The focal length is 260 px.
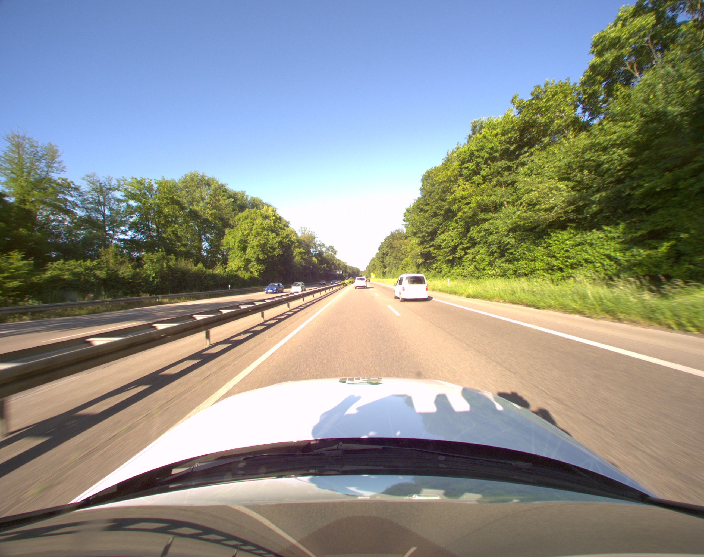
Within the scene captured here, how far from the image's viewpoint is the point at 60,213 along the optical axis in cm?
3722

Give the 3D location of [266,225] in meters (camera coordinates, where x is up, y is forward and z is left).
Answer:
(9.32, 48.66, 16.66)

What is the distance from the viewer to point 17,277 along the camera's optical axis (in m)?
15.0

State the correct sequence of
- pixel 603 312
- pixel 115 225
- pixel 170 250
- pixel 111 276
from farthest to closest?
pixel 170 250
pixel 115 225
pixel 111 276
pixel 603 312

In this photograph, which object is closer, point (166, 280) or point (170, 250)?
point (166, 280)

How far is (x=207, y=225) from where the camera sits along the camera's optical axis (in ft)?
202

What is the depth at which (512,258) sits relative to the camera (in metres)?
19.7

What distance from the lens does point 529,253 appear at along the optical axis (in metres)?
17.3

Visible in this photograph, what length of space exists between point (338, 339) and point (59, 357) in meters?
4.73

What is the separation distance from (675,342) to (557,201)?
9.44 m

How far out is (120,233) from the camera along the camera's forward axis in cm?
4135

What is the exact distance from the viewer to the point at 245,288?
4121cm

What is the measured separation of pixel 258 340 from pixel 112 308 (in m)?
18.1

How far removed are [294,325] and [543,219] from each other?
14.1m

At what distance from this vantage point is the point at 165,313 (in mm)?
15989

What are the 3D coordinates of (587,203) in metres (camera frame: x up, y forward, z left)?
(3.60, 13.17, -11.53)

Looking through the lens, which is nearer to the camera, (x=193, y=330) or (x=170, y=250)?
(x=193, y=330)

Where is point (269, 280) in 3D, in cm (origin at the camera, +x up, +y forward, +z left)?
(-71, 5504, 1820)

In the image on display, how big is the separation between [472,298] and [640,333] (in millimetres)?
12322

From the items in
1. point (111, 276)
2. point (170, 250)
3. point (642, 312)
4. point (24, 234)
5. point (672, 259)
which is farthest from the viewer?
point (170, 250)

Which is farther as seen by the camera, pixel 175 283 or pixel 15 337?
pixel 175 283

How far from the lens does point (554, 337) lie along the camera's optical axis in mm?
6496

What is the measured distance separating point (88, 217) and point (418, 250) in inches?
2009
